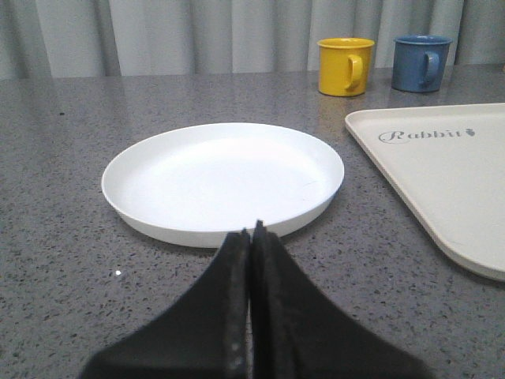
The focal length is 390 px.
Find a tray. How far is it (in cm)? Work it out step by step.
Pixel: (188, 185)
Opposite edges: (109, 202), (342, 163)
Span in the image = √((342 - 109)² + (202 - 163)²) = 236 px
True span ≈ 17.5 cm
Distance = focal length · true span / span in the image = 390 · 17.5 / 236 = 28.9 cm
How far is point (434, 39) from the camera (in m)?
0.57
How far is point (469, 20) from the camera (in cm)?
69.2
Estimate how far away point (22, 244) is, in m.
0.25
